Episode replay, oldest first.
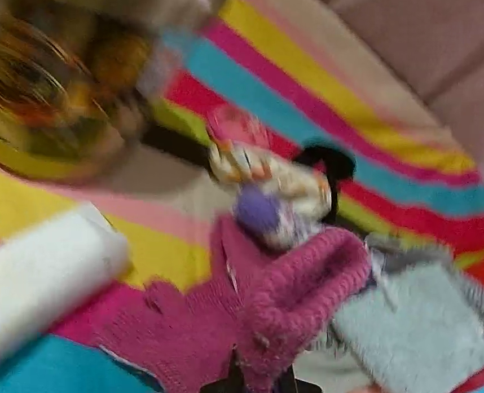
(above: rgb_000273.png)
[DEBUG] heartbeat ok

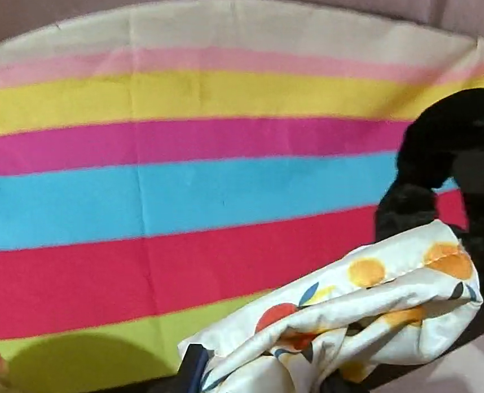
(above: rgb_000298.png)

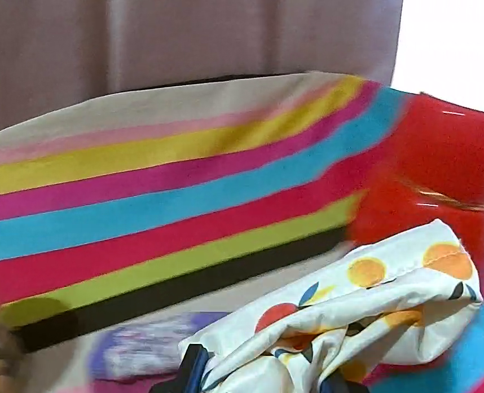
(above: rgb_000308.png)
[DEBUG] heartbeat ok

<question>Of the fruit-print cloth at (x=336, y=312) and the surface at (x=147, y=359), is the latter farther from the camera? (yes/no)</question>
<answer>Yes</answer>
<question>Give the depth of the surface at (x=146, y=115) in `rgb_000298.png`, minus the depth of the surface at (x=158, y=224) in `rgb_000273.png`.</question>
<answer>2.6 inches</answer>
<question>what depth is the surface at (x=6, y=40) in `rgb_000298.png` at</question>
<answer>10.1 inches</answer>
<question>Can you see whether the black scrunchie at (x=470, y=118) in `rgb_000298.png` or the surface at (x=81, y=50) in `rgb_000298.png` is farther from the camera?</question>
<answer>The surface at (x=81, y=50) in `rgb_000298.png`</answer>
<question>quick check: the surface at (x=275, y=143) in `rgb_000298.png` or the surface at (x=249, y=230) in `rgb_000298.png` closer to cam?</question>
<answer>The surface at (x=249, y=230) in `rgb_000298.png`</answer>
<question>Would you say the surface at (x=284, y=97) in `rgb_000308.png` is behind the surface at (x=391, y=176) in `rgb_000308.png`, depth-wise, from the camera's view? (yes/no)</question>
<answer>Yes</answer>
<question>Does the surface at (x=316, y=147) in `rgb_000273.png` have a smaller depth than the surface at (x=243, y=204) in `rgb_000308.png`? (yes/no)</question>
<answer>Yes</answer>
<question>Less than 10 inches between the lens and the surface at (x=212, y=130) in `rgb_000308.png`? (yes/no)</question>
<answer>No</answer>
